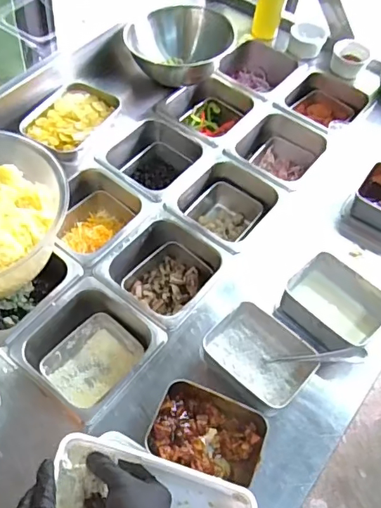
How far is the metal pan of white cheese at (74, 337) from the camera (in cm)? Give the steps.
Edges: (127, 303), (48, 389)
Actual size ≈ 17.4 cm
Size in the image = √((127 - 48)² + (389 - 303)²) = 117 px
Focal length ≈ 500 px
Depth = focal length × actual size / size in the image = 500 × 17.4 / 117 = 74.4 cm
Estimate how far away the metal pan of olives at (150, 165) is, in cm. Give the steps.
Edges: (175, 128), (125, 181)
Actual size ≈ 14.0 cm
Size in the image = √((175 - 125)² + (181 - 128)²) = 73 px
Depth = focal length × actual size / size in the image = 500 × 14.0 / 73 = 95.9 cm
